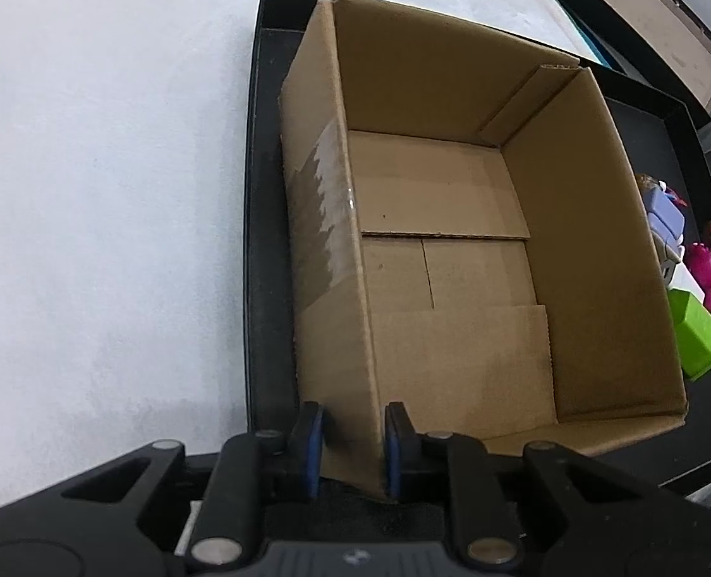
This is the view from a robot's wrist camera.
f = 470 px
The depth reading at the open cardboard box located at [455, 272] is 25.7 centimetres.
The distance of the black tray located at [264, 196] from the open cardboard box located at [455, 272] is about 11.3 centimetres.
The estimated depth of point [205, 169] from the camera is 25.0 centimetres.
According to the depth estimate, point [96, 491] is 7.5 centimetres from the camera.
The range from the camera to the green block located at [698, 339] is 26.9 centimetres.
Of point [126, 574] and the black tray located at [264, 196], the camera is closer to point [126, 574].
